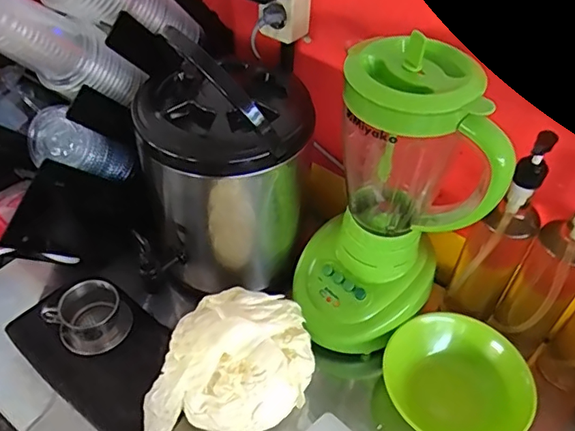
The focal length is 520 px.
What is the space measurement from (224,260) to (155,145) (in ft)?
0.626

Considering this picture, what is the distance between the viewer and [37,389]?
2.119 ft

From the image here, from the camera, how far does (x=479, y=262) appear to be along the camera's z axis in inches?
24.58

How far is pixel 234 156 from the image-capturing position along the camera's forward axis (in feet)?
1.878

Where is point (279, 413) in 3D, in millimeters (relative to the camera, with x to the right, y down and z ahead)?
(-8, 223, 581)

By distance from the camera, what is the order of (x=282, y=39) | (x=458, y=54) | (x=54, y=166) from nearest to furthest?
(x=458, y=54)
(x=54, y=166)
(x=282, y=39)

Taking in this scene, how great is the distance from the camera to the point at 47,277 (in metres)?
0.791

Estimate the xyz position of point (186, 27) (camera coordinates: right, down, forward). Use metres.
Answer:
(-0.135, -0.251, 0.692)

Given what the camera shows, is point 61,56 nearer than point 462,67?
No

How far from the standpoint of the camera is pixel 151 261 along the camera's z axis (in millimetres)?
651

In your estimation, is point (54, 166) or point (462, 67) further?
point (54, 166)

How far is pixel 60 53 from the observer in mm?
620

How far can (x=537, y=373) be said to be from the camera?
699 mm

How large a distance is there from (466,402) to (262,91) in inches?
17.64

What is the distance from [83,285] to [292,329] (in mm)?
290

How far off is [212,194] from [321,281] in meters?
0.183

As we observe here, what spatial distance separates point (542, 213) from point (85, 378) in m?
0.595

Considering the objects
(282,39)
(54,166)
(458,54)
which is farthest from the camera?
(282,39)

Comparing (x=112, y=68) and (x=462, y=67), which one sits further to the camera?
(x=112, y=68)

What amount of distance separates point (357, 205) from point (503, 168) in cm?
19.5

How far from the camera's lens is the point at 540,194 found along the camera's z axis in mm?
608

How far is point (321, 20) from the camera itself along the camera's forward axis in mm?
684

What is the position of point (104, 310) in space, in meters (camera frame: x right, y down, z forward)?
(-0.247, 0.128, 0.697)
